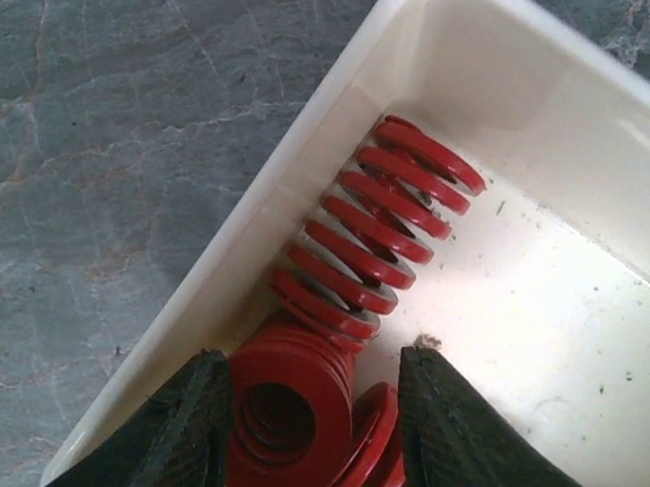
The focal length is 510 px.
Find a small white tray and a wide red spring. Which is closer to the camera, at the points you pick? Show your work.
Small white tray: at (578, 294), depth ≈ 14.0 cm
Wide red spring: at (356, 268), depth ≈ 12.0 cm
Depths: 12.0 < 14.0
Answer: wide red spring
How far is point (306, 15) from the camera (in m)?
0.15
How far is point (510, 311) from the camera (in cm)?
14.2
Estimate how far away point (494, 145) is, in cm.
12.7
